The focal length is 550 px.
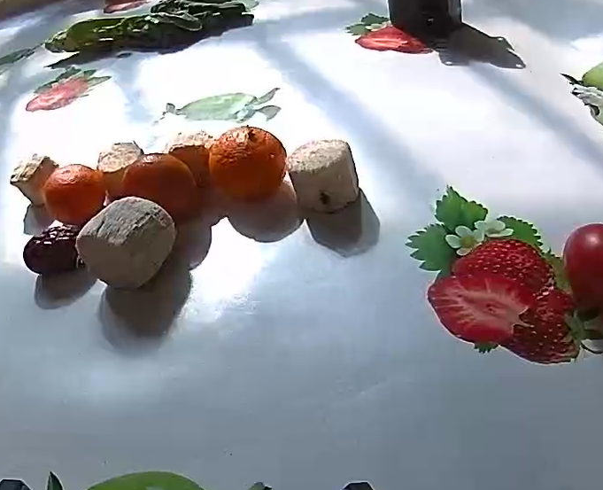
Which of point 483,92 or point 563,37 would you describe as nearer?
point 483,92

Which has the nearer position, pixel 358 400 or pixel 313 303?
pixel 358 400

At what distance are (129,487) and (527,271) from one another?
0.163 meters

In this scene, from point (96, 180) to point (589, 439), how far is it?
0.234 metres

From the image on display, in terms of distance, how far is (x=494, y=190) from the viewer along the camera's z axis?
9.35 inches

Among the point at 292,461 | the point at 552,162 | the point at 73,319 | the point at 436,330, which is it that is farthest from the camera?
the point at 552,162

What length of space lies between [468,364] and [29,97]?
0.405 meters

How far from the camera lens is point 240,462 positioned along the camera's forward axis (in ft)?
0.505

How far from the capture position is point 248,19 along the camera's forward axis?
17.78 inches

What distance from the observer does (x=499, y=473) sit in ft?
0.465

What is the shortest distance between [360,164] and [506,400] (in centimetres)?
13.8

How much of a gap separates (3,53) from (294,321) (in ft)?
1.870

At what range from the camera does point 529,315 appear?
0.601 feet

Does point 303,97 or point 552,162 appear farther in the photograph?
point 303,97

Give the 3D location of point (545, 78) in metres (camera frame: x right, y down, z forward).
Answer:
(0.161, -0.112, 0.319)

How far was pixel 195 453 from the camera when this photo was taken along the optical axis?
158mm

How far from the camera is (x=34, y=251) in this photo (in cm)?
22.1

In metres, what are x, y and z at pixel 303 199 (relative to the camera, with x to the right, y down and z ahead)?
(0.001, -0.020, 0.236)

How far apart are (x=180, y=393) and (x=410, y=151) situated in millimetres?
164

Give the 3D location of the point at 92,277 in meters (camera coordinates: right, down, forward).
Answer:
(-0.091, 0.013, 0.225)

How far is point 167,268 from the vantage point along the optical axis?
22.3 centimetres

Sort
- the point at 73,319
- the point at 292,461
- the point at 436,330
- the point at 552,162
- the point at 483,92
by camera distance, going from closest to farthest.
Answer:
the point at 292,461 < the point at 436,330 < the point at 73,319 < the point at 552,162 < the point at 483,92

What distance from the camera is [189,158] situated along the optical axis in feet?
0.814
